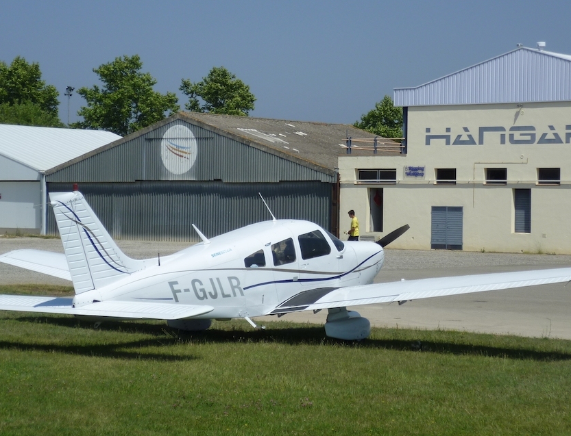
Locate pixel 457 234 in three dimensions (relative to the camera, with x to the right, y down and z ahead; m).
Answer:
(7.49, 0.72, 35.06)

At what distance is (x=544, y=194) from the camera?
33.2m

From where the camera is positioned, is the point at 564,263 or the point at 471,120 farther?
the point at 471,120

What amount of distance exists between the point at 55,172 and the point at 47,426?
132ft

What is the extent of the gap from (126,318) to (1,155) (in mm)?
39614

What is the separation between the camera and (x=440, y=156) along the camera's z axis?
3555cm

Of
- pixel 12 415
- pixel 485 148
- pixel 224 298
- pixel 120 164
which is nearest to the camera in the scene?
pixel 12 415

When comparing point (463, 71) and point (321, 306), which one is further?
point (463, 71)

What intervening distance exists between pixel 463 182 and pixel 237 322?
22.0 m

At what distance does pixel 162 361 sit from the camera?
10780 mm

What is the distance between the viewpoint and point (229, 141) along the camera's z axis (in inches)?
1596

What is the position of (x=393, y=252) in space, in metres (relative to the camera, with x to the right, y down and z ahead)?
(4.58, 1.48, 34.05)

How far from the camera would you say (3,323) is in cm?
1376

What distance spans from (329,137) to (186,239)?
12.9 metres

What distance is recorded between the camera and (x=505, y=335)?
13.2m

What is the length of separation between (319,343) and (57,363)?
4.22 metres

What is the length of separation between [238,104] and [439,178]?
147 feet

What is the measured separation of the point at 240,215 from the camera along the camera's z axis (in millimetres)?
40323

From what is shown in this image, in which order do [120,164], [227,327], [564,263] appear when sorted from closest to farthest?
[227,327]
[564,263]
[120,164]

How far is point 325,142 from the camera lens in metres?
47.5

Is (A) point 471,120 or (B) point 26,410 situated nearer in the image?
(B) point 26,410

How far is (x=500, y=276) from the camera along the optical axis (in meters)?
12.4

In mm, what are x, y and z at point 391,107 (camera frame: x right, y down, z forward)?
(10432, -10975, 79540)
